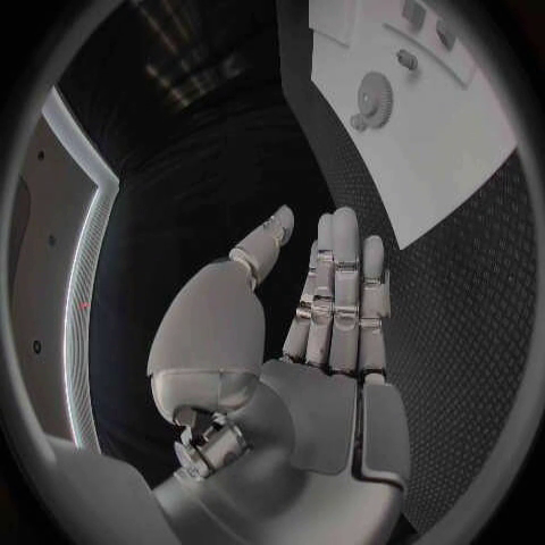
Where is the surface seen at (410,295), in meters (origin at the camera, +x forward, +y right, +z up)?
(0.160, 0.182, -0.023)

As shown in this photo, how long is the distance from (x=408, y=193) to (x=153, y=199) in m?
1.322

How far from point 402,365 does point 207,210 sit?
88.9cm

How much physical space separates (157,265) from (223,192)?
49.3 cm

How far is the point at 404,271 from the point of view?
0.166m

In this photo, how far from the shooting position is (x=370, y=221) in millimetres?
222

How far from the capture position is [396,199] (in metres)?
0.152

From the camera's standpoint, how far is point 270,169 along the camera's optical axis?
2.373 ft

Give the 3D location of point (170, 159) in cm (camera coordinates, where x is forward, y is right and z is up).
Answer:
(95.1, -84.3, 74.2)

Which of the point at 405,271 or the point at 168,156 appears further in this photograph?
the point at 168,156

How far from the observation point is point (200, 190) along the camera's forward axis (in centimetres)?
79.6

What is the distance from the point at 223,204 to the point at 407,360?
830 mm

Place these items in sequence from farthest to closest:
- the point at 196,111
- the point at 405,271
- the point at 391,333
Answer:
the point at 196,111 → the point at 391,333 → the point at 405,271

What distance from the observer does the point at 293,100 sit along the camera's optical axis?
0.389 m

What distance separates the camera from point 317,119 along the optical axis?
0.967ft

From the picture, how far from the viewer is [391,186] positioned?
0.510ft

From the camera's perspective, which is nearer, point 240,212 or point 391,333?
point 391,333

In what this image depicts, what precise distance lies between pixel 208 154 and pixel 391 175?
1.063 metres

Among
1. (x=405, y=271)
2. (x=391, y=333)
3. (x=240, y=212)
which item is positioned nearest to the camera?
(x=405, y=271)

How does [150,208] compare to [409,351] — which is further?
[150,208]

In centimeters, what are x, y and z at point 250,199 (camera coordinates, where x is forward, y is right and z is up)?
(70.8, -12.0, 28.9)

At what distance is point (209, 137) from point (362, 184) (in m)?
1.138

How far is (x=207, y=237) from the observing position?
71.2cm
